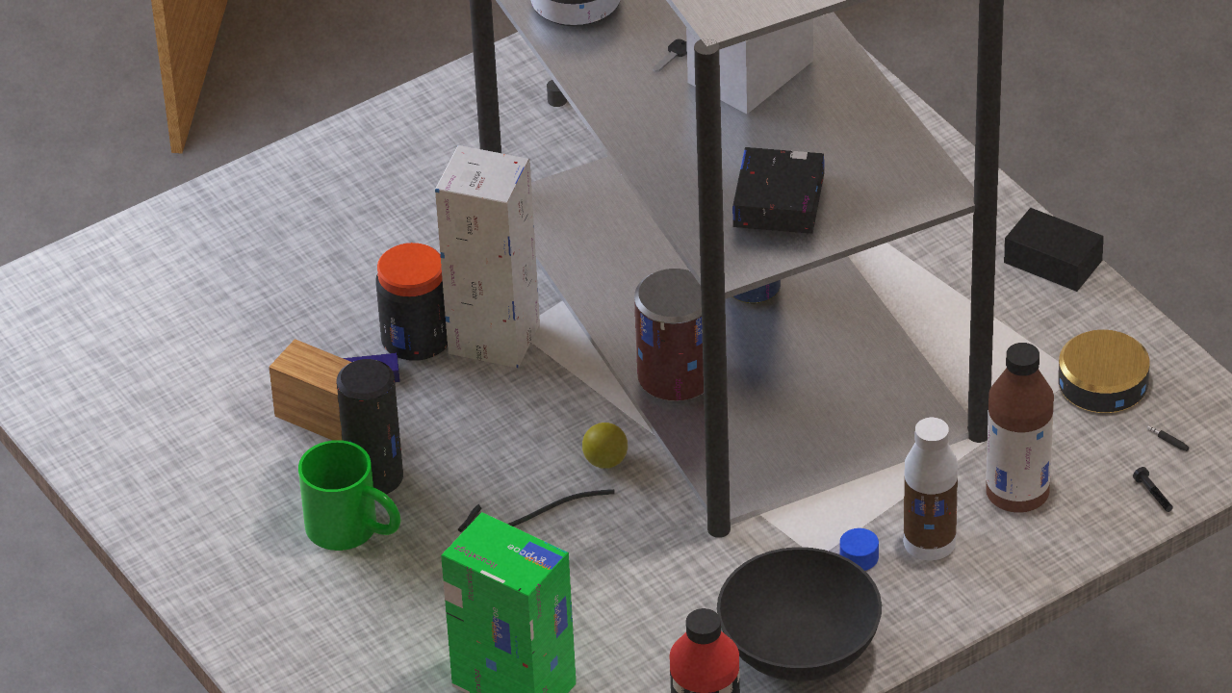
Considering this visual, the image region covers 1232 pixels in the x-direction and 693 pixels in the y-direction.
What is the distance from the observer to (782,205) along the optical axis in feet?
13.462

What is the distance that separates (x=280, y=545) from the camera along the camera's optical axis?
168.02 inches

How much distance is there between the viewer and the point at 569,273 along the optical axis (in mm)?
4507

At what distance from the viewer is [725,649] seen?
3998 mm

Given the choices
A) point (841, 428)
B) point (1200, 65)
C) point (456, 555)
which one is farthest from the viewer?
point (1200, 65)

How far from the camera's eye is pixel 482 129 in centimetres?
452.2

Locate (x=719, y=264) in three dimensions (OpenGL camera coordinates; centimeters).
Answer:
(9.0, 7.1, -402.1)

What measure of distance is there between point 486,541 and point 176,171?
73.25 inches

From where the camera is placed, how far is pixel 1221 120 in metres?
5.796

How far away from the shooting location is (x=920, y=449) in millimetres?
4149

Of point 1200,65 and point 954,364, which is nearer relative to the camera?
point 954,364

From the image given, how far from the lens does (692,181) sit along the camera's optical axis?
4.169m

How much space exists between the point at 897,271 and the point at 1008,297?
11.2cm

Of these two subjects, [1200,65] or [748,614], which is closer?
[748,614]

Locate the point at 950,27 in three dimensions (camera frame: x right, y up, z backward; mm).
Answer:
(428, 409, -5944)

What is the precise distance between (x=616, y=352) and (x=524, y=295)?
0.108 meters

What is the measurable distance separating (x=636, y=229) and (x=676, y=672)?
67.4cm
